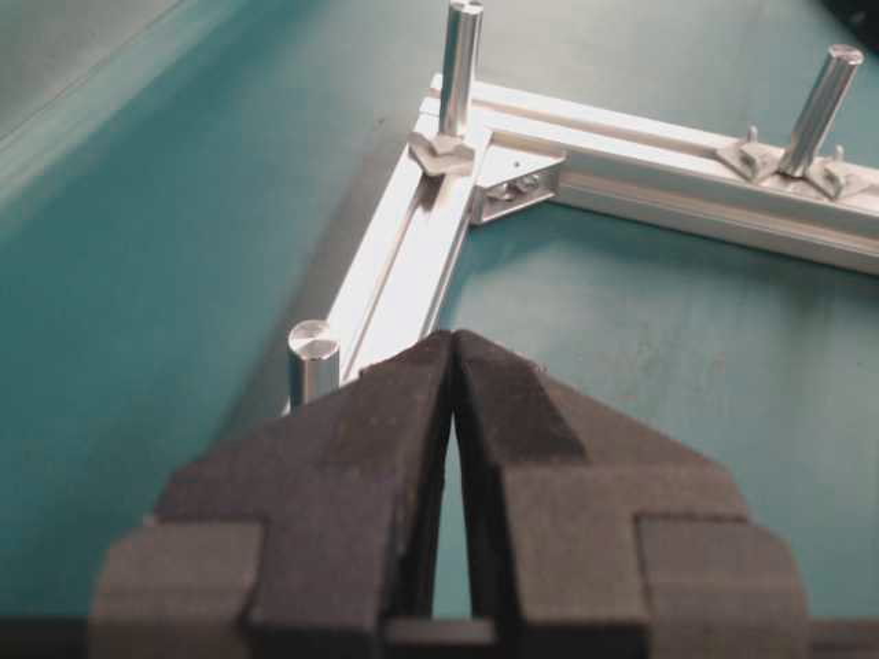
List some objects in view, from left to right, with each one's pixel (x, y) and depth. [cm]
1. silver metal rod: [462, 47]; 32.6 cm
2. metal corner bracket: [480, 154]; 34.8 cm
3. small metal clamp: [754, 161]; 34.9 cm
4. silver metal rod: [816, 118]; 33.1 cm
5. small metal clamp: [832, 176]; 35.1 cm

